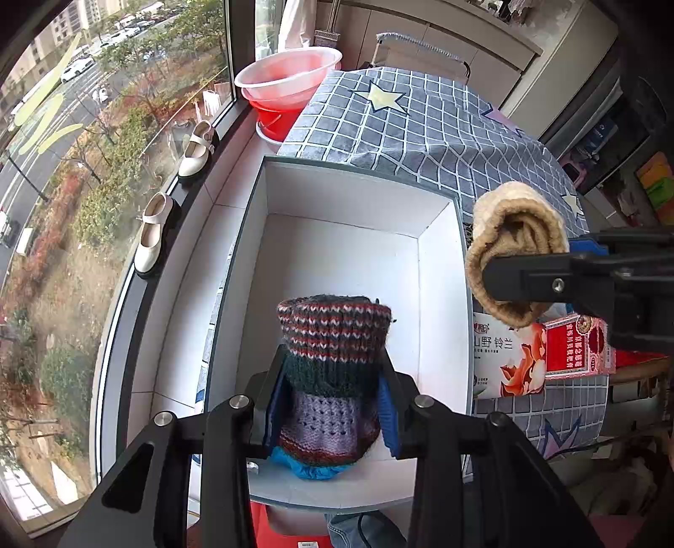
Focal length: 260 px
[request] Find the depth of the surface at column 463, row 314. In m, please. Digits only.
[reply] 0.207
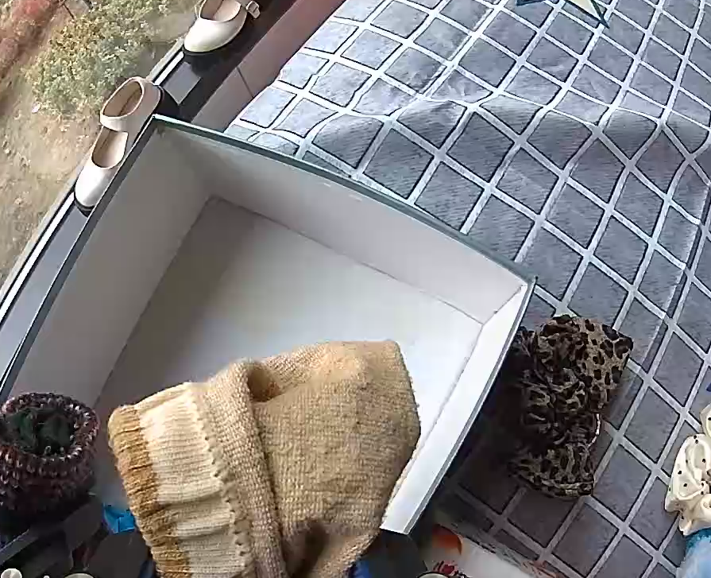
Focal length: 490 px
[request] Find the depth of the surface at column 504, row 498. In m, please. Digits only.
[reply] 0.264
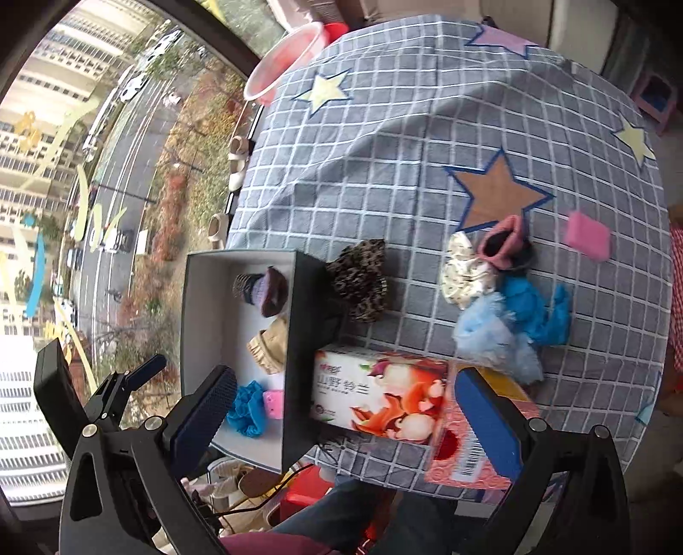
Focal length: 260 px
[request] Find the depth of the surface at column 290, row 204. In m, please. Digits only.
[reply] 0.391
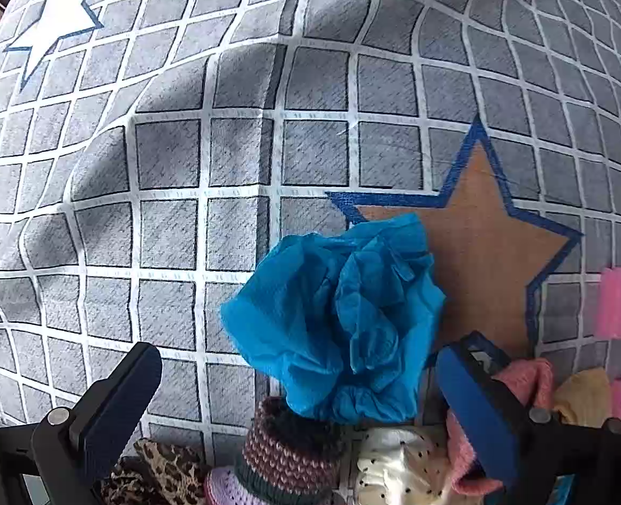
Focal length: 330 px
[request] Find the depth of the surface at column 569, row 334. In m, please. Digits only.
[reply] 0.157
